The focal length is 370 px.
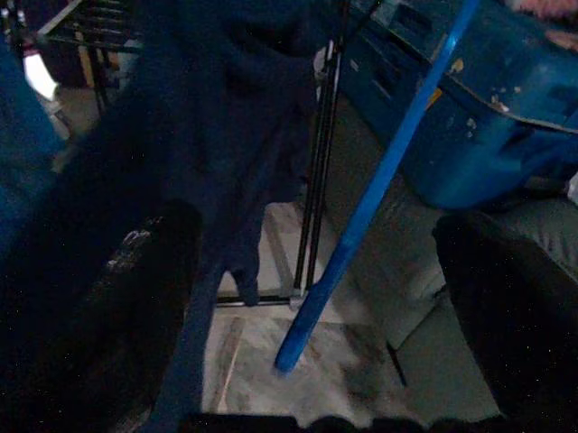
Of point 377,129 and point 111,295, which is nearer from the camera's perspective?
point 111,295

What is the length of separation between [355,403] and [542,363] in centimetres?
79.1

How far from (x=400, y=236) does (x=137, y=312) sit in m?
0.658

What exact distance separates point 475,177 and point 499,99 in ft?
0.375

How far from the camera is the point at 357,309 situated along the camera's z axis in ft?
3.034

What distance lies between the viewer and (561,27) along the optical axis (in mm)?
570

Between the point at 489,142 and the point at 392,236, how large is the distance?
0.252 metres

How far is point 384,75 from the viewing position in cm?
73.5

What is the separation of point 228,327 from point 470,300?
0.790 meters

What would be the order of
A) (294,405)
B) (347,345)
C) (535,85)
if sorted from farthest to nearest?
(347,345)
(294,405)
(535,85)

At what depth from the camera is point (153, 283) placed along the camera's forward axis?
0.068 metres

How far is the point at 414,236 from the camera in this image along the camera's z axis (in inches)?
25.47

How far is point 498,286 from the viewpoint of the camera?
0.074 metres

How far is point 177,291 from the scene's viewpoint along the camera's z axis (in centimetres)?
7.5

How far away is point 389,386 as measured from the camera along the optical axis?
796 millimetres

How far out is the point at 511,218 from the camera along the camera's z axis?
52.3cm

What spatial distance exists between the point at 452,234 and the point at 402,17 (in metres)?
0.712

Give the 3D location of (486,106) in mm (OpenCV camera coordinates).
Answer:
(271, -146, 509)

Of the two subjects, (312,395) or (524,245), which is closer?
(524,245)

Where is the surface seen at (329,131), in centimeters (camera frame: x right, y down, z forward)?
(7.9, -16.8, 76.4)

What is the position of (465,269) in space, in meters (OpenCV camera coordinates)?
(0.042, 0.014, 0.087)

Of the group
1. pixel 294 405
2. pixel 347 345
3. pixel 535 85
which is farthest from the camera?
pixel 347 345
